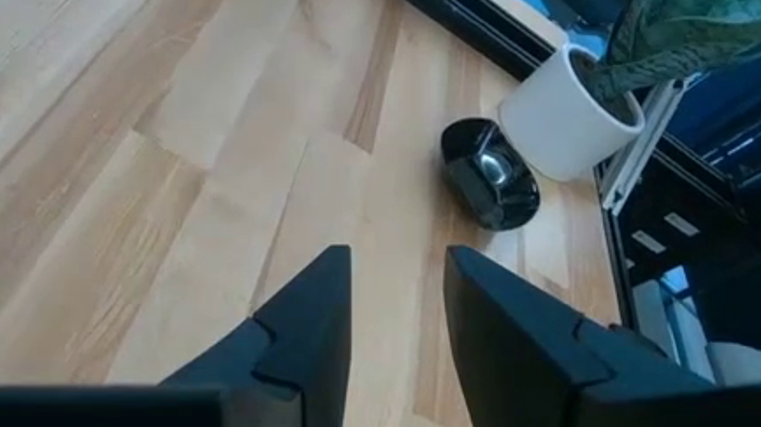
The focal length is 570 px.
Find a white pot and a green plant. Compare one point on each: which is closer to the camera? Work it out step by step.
White pot: pixel (563, 132), depth: about 45.8 cm
Green plant: pixel (691, 23), depth: about 38.8 cm
Compare the depths: 38.8 < 45.8
Closer to the camera: green plant
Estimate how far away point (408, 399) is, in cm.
28.2
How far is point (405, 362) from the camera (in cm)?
29.4
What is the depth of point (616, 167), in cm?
52.1
